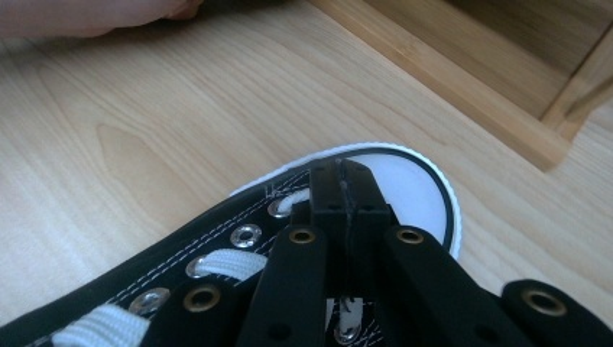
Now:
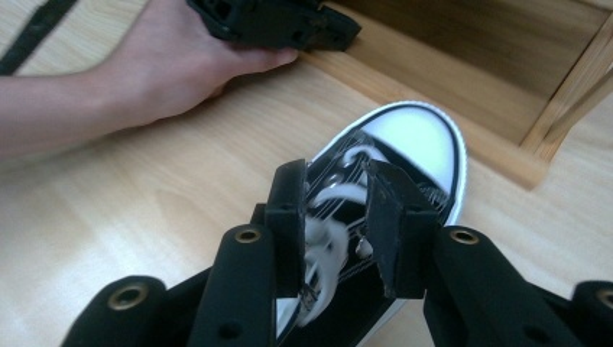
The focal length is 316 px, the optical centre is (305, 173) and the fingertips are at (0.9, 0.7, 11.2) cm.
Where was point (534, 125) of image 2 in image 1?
[555, 100]
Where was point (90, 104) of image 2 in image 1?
out of view
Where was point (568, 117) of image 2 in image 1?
[593, 98]
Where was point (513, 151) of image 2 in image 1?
[534, 125]
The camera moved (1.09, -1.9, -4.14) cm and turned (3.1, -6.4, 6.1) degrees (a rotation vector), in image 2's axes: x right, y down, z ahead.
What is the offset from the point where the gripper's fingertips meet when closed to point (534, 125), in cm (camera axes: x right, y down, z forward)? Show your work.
Same point in image 1: (555, 100)
Lens distortion: small
Without the rotation = (555, 100) rotated by (-3.1, 6.4, -6.1) degrees = (604, 81)
Disparity in x = 604 - 534 = 70 px
Pixels from centre = 604 - 305 = 299 px
Depth = (focal length * move right - pixels from centre * move ahead) / disparity = (316 * 1.09 - 299 * (-4.14)) / 70 = (344.44 - (-1237.86)) / 70 = 1582.3 / 70 = 22.6 cm
Right of the camera = (x - centre x) * depth / focal length = (534 - 305) * 22.6 / 316 = 16.4 cm
Down from the camera = (y - centre y) * depth / focal length = (125 - 173) * 22.6 / 316 = -3.4 cm
Offset = (right, down, depth) - fingertips = (16.4, -3.4, 22.6) - (0.9, 0.7, 11.2) = (15.5, -4.1, 11.4) cm
Between the fingers? no
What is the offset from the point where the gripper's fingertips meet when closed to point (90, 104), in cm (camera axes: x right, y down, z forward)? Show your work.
Same point in image 1: out of view, so can't triangulate
Estimated depth ~ 19.6 cm
Right of the camera ~ -13.5 cm
Down from the camera ~ -4.3 cm
Offset = (right, down, depth) - fingertips = (-13.5, -4.3, 19.6) - (0.9, 0.7, 11.2) = (-14.4, -5.0, 8.4) cm
Between the fingers? no
